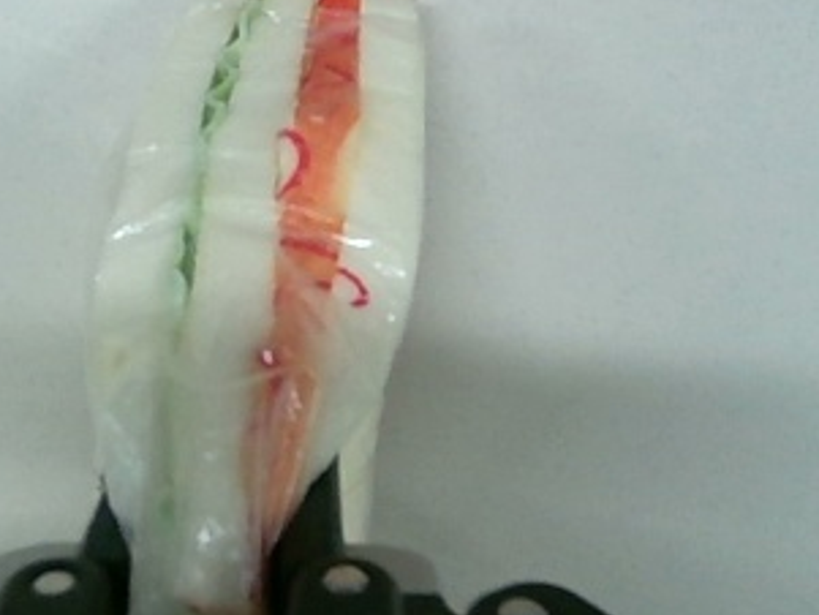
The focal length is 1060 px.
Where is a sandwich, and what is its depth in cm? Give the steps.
Location: (265, 284)
Edges: (93, 348), (382, 402)
Apparent size = sqrt((382 - 93)**2 + (402 - 348)**2) = 294 px
True size ~ 4.0 cm
Depth = focal length * true size / apparent size = 1060 * 4.0 / 294 = 14.4 cm
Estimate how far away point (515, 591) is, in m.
0.112
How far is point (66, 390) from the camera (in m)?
0.237
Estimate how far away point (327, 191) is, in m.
0.152
